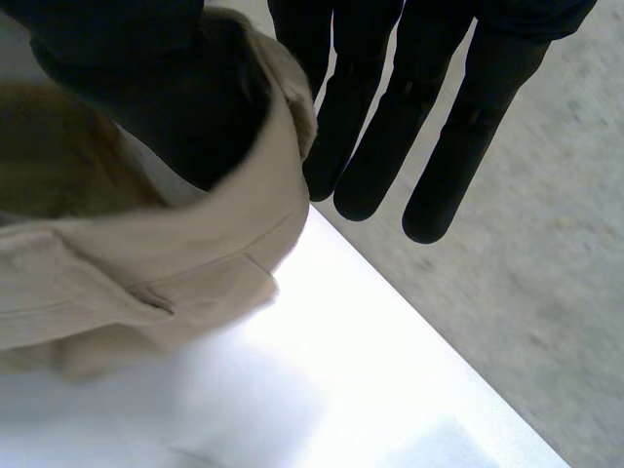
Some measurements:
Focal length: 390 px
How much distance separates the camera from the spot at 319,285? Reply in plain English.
Maybe 21.7 inches.
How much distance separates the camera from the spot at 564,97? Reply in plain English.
Maybe 22.1 inches.
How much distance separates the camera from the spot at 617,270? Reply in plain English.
Maybe 21.4 inches.
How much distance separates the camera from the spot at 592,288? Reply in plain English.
Maybe 22.0 inches.
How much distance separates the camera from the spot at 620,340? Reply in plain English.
Maybe 21.5 inches.
